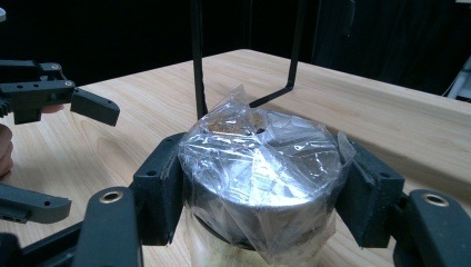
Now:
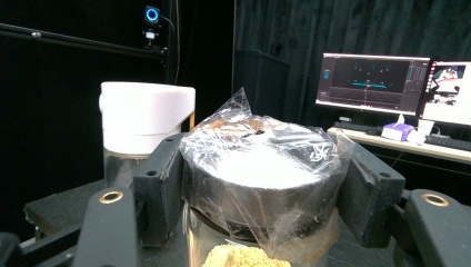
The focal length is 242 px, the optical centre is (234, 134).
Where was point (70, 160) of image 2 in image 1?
[159, 39]
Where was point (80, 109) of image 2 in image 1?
out of view
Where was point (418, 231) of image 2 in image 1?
on the gripper
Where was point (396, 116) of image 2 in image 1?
out of view
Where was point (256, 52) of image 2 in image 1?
out of view
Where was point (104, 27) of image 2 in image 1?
out of view
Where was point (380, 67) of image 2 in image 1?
out of view
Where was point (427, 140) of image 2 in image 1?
out of view
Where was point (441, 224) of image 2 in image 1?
on the gripper
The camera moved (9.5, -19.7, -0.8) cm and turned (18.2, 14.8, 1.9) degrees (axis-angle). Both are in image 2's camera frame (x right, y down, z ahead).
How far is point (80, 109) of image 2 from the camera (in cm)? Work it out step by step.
Match in image 1: out of view, so can't triangulate
Depth by eye ≈ 110.3 cm
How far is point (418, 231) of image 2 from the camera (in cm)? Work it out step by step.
Match in image 1: it moves with the camera, so can't triangulate
Depth by eye ≈ 5.5 cm
